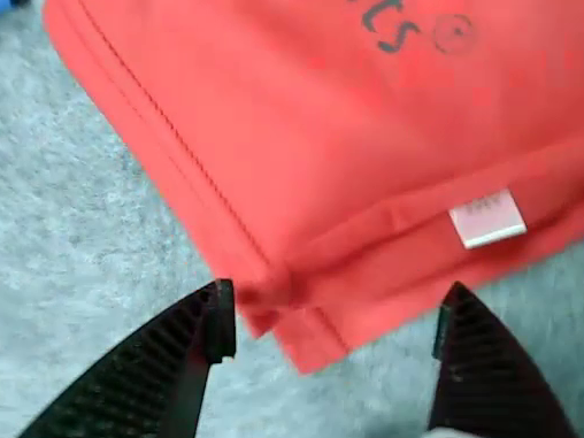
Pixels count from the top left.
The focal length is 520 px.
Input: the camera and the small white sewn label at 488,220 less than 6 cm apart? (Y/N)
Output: N
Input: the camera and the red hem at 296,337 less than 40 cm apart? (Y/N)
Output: Y
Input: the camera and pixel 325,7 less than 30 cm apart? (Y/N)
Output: Y
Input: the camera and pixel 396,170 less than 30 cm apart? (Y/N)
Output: Y
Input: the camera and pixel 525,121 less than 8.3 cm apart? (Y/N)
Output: N
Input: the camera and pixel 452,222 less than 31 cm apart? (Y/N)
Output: Y
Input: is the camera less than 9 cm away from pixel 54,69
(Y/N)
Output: N
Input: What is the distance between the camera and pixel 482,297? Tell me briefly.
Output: That's 17.0 cm.
